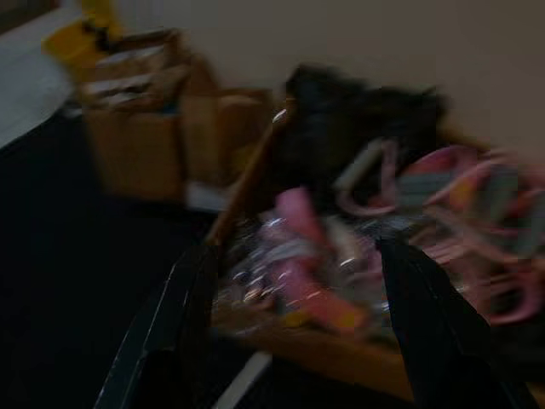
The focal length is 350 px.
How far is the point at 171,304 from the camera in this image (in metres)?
0.073

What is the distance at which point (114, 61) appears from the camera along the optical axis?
0.873m

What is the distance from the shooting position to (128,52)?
3.025ft

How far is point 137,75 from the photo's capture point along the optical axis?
2.821 feet

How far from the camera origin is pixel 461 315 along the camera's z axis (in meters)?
0.072

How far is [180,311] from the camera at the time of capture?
0.071 meters

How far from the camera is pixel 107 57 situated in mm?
933

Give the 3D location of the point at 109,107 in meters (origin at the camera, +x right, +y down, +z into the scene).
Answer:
(-0.418, -0.238, 0.891)

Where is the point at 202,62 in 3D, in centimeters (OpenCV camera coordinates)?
(-19.8, -38.3, 96.8)

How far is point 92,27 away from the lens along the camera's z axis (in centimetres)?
91.3

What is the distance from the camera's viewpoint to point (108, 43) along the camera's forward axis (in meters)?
0.949
